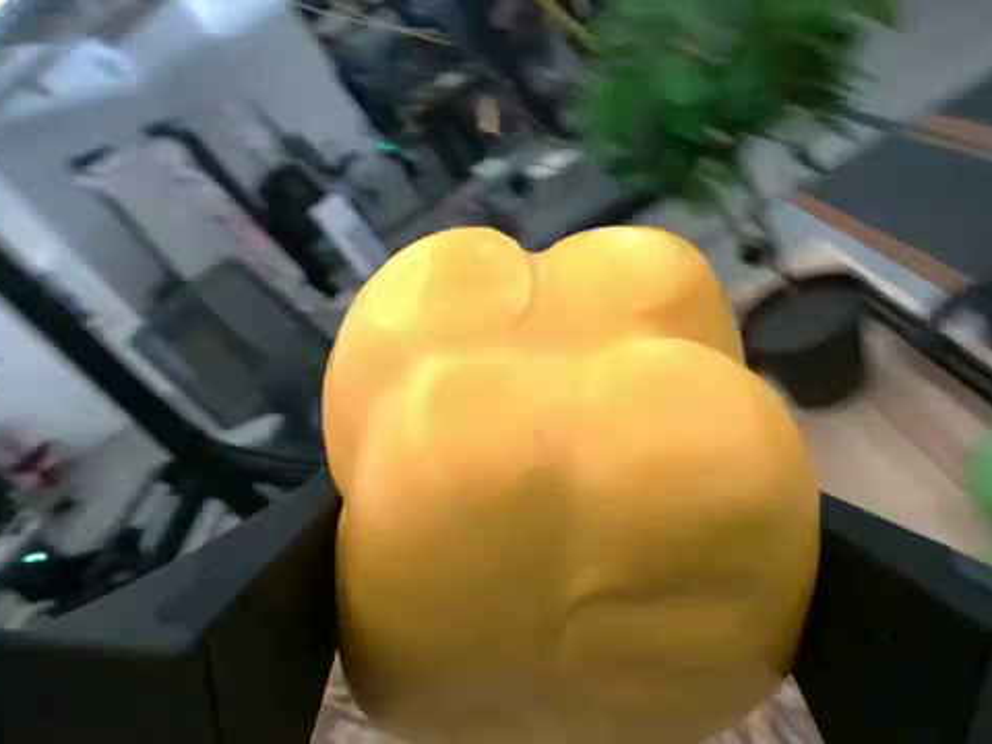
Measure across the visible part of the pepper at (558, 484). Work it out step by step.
True size ≈ 5.9 cm
Edge pixels: (335, 484), (815, 484)
Size in pixels = 815 − 335 = 480 px
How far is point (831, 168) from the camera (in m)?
2.70
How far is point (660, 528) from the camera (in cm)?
7.0
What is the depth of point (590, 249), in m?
0.09
